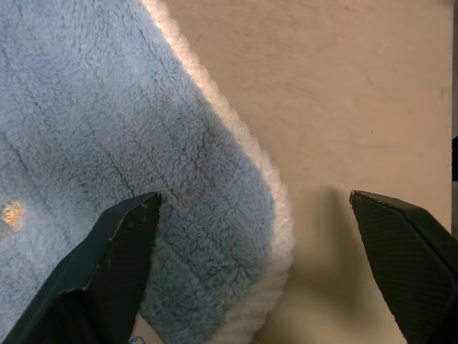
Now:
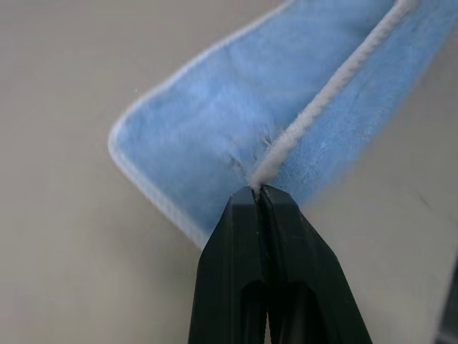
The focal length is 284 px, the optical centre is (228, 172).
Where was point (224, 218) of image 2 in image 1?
on the gripper
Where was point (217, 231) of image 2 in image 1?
on the gripper
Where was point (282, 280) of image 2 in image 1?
on the gripper
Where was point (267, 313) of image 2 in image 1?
on the gripper
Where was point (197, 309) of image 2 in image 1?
on the gripper
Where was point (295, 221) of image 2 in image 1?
on the gripper
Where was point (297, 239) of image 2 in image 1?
on the gripper
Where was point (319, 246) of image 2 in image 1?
on the gripper
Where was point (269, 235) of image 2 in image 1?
on the gripper
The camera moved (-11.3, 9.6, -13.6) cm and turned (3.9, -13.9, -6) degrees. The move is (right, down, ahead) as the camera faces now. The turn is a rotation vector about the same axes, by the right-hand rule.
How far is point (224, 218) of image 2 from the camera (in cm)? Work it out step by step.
Match in image 1: it moves with the camera, so can't triangulate
Depth ≈ 7.5 cm
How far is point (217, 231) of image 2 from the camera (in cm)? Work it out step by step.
Match in image 1: it moves with the camera, so can't triangulate
Depth ≈ 7.3 cm
